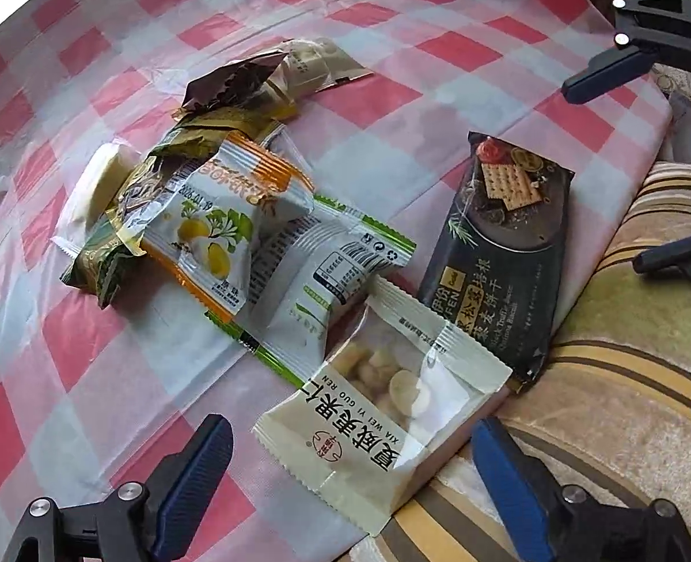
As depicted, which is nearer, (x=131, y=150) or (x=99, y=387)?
(x=99, y=387)

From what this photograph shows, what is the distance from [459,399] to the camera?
11.8 cm

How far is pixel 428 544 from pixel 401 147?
0.619ft

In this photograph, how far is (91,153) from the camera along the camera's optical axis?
0.224 m

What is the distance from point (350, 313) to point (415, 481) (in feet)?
0.229

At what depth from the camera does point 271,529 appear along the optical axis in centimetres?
11.4

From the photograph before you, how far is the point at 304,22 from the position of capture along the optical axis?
0.912ft

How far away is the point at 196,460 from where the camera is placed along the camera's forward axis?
0.079 metres

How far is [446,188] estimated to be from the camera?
175 mm

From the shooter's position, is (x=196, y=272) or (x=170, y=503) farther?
(x=196, y=272)

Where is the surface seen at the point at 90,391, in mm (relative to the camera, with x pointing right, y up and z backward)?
(-133, -52, -142)

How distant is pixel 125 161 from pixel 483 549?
26.7 cm

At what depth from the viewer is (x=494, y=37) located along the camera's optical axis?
25.6 cm

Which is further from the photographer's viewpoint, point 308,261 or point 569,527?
point 308,261

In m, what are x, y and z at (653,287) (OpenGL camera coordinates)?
(0.127, 0.002, -0.105)

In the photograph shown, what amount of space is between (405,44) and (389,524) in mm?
322

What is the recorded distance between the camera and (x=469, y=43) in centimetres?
24.8

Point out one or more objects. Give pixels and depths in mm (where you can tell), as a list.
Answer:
- cream macadamia nut packet [386,411]: 119 mm
- red-and-white checked tablecloth [11,284]
- orange-white packet [224,215]: 130 mm
- white-green packet [322,284]: 134 mm
- black cracker packet [501,249]: 144 mm
